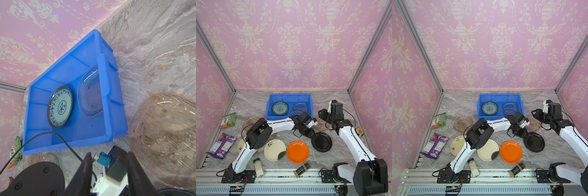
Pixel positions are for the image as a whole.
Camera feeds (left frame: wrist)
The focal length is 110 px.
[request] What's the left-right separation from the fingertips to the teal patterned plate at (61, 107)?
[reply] Maybe 18.4 cm left.
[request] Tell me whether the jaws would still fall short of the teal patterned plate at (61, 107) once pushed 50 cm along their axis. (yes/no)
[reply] no
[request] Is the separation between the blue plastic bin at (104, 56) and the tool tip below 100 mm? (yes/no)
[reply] no
